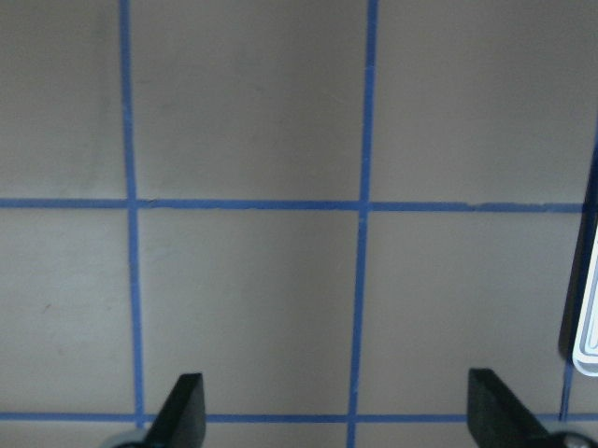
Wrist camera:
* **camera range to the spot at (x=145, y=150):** 43.5 centimetres
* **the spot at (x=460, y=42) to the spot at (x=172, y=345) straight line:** 43.0 centimetres
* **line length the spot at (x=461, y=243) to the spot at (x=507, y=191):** 7.0 centimetres
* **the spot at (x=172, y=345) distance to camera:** 47.3 centimetres
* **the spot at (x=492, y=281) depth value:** 46.4 centimetres
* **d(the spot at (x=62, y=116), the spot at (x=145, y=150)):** 8.7 centimetres
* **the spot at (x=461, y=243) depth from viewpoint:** 45.7 centimetres
